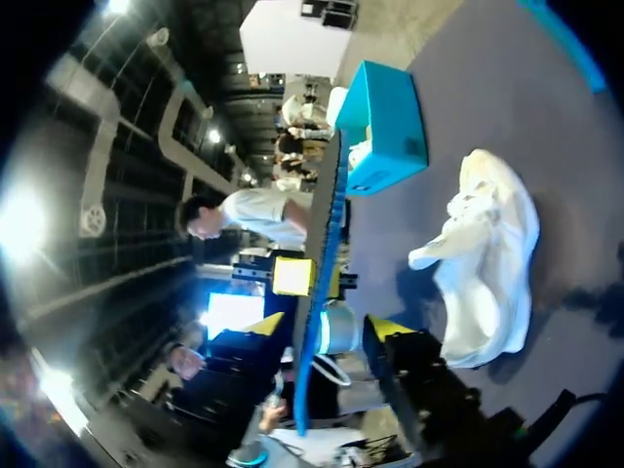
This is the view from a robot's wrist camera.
Query: Using depth, how far is the point at [201, 256] from the teal shoebox at [385, 117]?
Result: 24.7 feet
Query: Using depth, how far is the point at [181, 305] from the white shoe at [487, 253]?
Result: 24.6 feet
Query: Using depth, how far is the point at [248, 149] from the point at [410, 128]?
Result: 28.4 feet
Query: Using depth, how far is the point at [395, 212] from the point at [294, 71]?
Result: 21.3 feet
Query: Check the photo: how much farther is the teal shoebox at [385, 117] than the white shoe at [487, 253]?
Result: 0.7 feet
